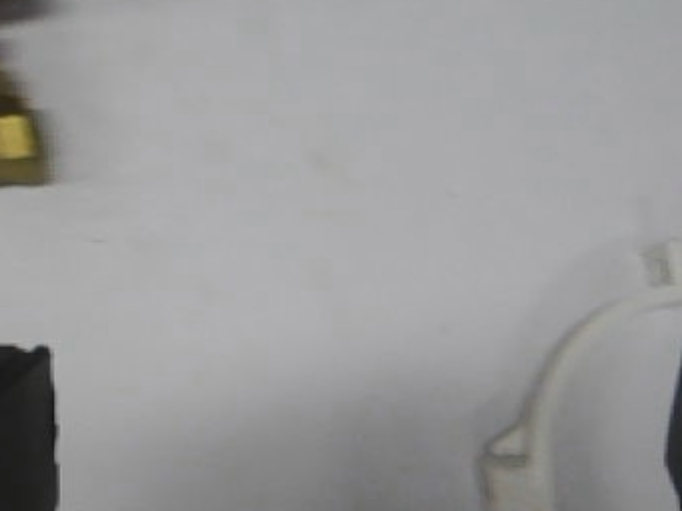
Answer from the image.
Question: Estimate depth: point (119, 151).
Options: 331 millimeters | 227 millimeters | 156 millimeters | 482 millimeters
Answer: 331 millimeters

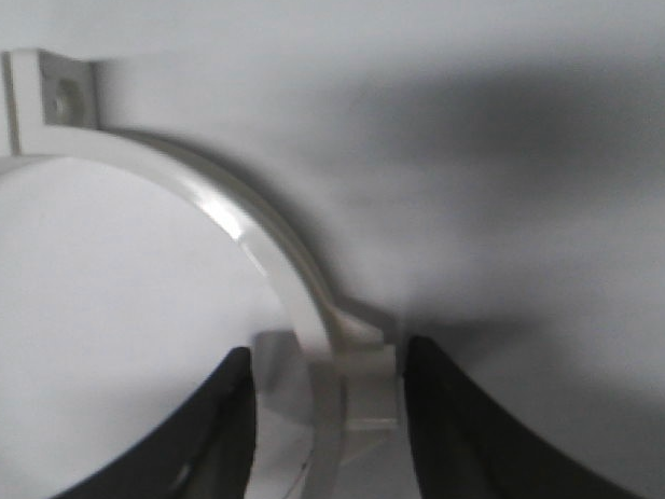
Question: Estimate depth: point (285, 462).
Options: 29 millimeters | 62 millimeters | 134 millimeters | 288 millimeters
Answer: 134 millimeters

